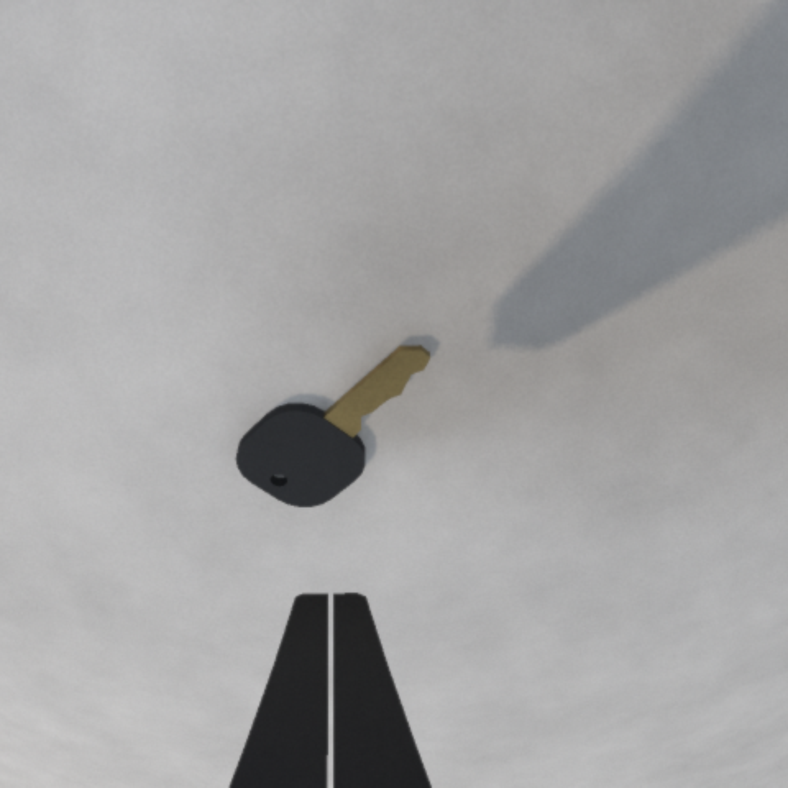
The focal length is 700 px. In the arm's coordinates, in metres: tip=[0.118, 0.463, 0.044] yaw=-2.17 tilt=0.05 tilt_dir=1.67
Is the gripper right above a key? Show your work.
Key: at (322, 437)
Where the gripper would land: (336, 466)
Error right in the image ≈ -0.003 m
Error up in the image ≈ 0.009 m
Image right, in the arm's axes = (cos(yaw), sin(yaw)) = (cos(-2.17), sin(-2.17)) = (-0.564, -0.826)
Image up, in the arm's axes = (-sin(yaw), cos(yaw)) = (0.826, -0.564)
Move = error right × image right + error up × image up = -0.003 × (-0.564, -0.826) + 0.009 × (0.826, -0.564) = (0.009, -0.003) m
New position = tip + move = (0.118, 0.463) + (0.009, -0.003) = (0.127, 0.460) m
Length of the move = √(0.009² + (-0.003)²) = 0.009 m
Lined up (within 0.02 m)? 0.009 < 0.02, so yes
